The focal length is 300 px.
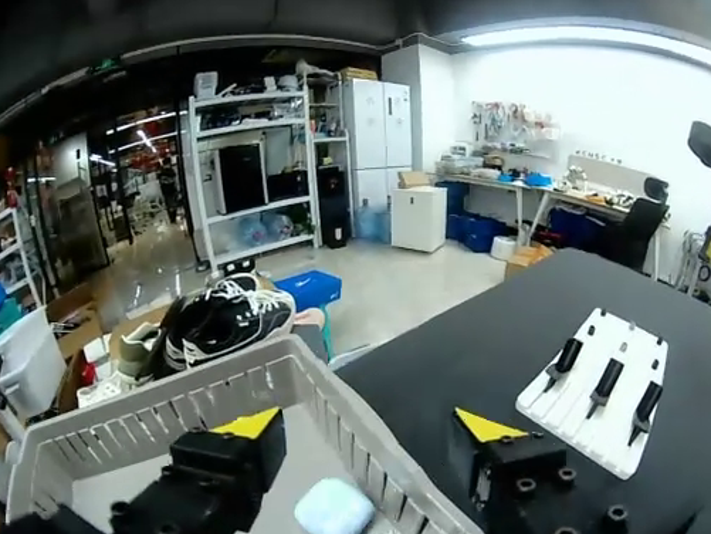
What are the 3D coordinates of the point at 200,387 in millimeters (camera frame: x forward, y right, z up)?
(233, -144, -105)

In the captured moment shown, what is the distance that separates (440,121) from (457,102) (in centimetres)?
43.4

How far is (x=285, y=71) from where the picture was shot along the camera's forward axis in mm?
2802

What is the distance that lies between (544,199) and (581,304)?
2461 millimetres

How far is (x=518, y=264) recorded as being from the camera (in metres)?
2.061

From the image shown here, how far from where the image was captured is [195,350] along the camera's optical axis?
1.405ft

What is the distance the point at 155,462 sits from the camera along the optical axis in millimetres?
203

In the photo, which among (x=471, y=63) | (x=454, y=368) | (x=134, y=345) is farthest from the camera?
(x=471, y=63)

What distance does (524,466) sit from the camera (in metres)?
0.057

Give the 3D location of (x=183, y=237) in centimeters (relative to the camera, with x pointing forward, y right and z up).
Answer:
(423.2, -274.3, 53.0)

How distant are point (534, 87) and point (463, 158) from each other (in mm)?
1292

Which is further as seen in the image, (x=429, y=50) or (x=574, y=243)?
(x=429, y=50)

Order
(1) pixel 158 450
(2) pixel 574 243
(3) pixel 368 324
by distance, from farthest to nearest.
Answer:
1. (2) pixel 574 243
2. (3) pixel 368 324
3. (1) pixel 158 450

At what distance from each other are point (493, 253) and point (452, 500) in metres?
2.883

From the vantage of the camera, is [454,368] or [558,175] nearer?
[454,368]

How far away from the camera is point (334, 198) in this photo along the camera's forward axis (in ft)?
10.723

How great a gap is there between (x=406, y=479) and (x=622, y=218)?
271.6 cm

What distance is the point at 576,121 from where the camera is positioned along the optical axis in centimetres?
221.1

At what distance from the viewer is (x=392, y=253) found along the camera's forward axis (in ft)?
9.760

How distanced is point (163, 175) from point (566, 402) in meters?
5.389

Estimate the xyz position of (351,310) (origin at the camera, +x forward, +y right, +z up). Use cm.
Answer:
(198.5, -2.9, -28.8)

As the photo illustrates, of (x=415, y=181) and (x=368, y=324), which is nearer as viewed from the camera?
(x=368, y=324)

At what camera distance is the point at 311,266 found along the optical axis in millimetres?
2791
